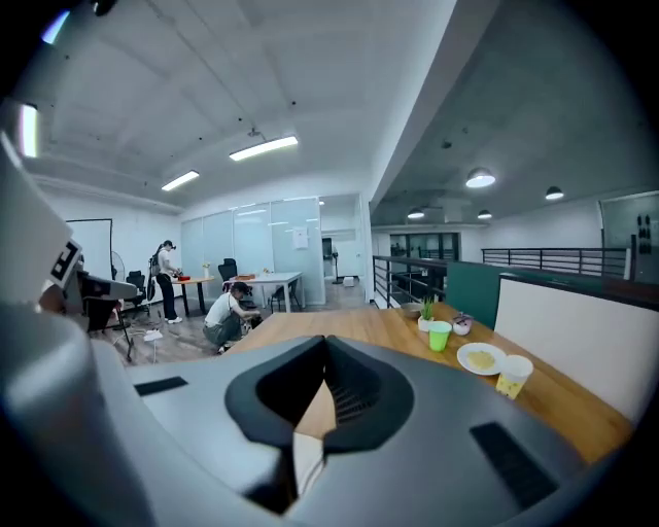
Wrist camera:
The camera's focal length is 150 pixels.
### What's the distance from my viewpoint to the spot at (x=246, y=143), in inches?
102.9 inches

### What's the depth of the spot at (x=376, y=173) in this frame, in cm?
237.9 centimeters

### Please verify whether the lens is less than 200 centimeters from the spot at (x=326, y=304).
nope

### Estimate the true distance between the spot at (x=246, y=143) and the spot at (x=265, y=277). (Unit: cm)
284.4 centimeters

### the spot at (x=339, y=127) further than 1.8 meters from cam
yep

